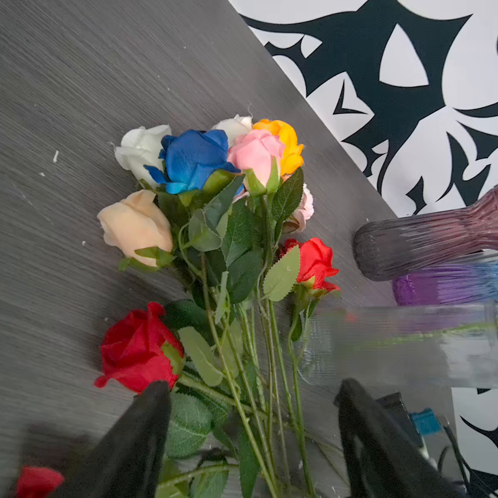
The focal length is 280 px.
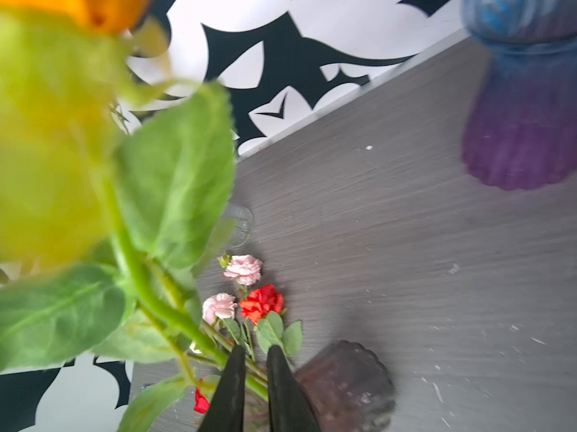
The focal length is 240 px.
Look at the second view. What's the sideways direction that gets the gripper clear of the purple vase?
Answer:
left
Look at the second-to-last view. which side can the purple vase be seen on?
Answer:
right
